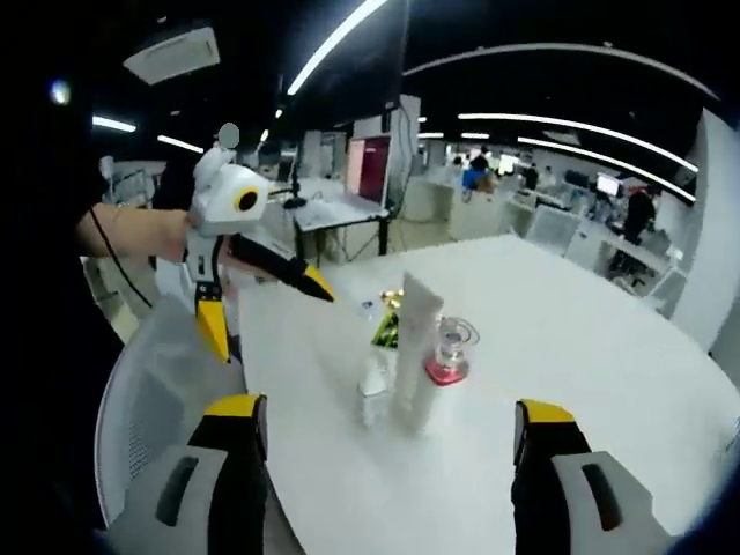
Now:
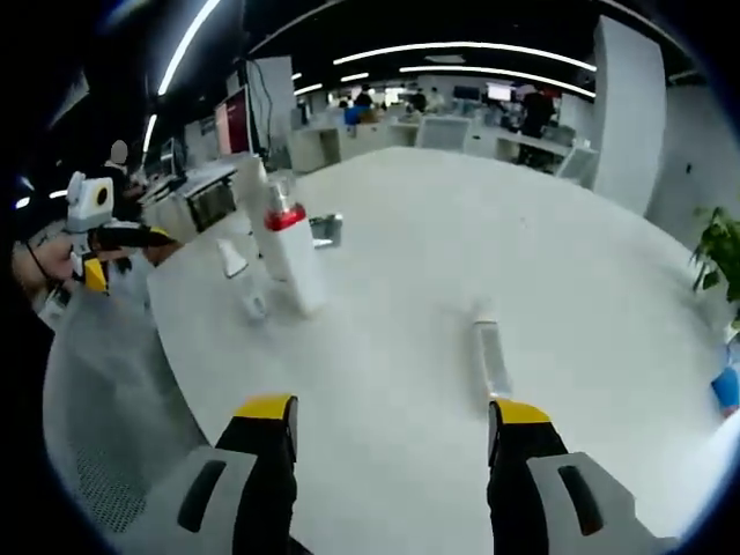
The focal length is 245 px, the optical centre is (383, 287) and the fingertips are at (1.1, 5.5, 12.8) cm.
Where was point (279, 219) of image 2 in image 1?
[443, 374]
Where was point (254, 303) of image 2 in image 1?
[375, 416]
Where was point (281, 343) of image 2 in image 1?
[388, 459]
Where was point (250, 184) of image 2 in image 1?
[419, 315]
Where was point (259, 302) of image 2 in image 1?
[380, 415]
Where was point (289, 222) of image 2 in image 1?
[455, 378]
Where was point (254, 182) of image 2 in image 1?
[424, 316]
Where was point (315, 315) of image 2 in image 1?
[427, 438]
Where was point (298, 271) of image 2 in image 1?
[436, 408]
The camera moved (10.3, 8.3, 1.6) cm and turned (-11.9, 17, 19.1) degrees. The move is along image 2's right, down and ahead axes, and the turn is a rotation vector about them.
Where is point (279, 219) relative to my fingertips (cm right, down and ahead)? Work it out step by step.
In image 1: (443, 374)
Lens distortion: too large to triangulate
Depth ≈ 20.2 cm
Right of the camera ≈ -9.5 cm
Down from the camera ≈ -6.3 cm
Offset = (right, down, depth) − fingertips = (-9.5, -6.3, 20.2) − (1.1, 5.5, 12.8) = (-10.6, -11.8, 7.4) cm
If I closed now, would that point be between the fingertips? no
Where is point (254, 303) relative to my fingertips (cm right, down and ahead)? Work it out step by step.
In image 1: (375, 416)
Lens distortion: too large to triangulate
Depth ≈ 25.9 cm
Right of the camera ≈ -15.2 cm
Down from the camera ≈ 1.8 cm
Offset = (right, down, depth) − fingertips = (-15.2, 1.8, 25.9) − (1.1, 5.5, 12.8) = (-16.3, -3.7, 13.1) cm
If I closed now, would that point be between the fingertips? no
